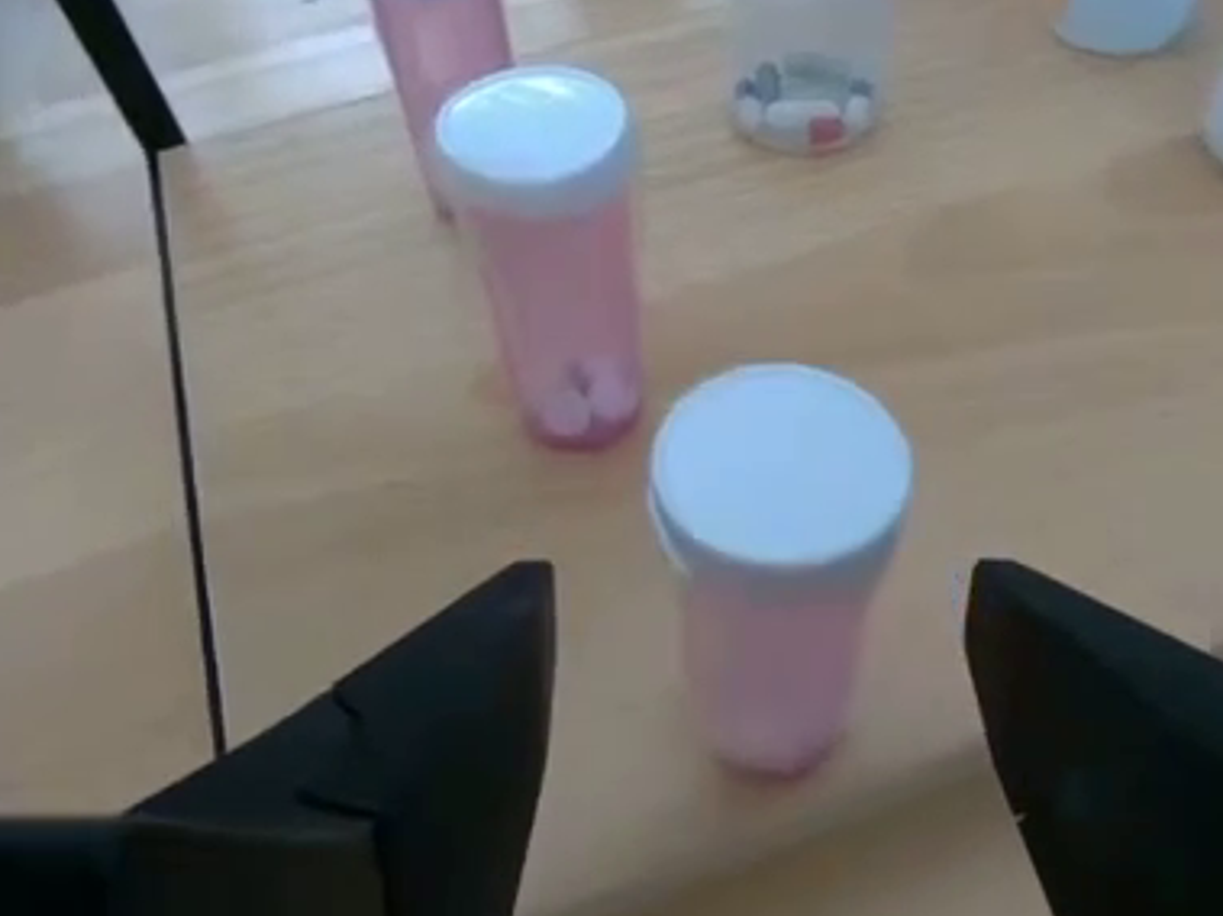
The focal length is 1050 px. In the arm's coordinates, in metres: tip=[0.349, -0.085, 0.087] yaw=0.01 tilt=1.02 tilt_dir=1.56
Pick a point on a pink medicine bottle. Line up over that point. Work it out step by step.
Pink medicine bottle: pixel (779, 569)
Where the gripper would land: (748, 613)
Offset right in the image ≈ 0.002 m
Offset up in the image ≈ 0.000 m
Image right, in the arm's axes = (cos(yaw), sin(yaw)) = (cos(0.01), sin(0.01)) = (1.000, 0.010)
Image up, in the arm's axes = (-sin(yaw), cos(yaw)) = (-0.010, 1.000)
Move = offset right · image right + offset up · image up = 0.002 · (1.000, 0.010) + 0.000 · (-0.010, 1.000) = (0.002, 0.000) m
Target = tip + move = (0.349, -0.085) + (0.002, 0.000) = (0.351, -0.085) m
Distance to move = √(0.002² + 0.000²) = 0.002 m
Lined up before moving (within 0.02 m)? 0.002 < 0.02, so yes
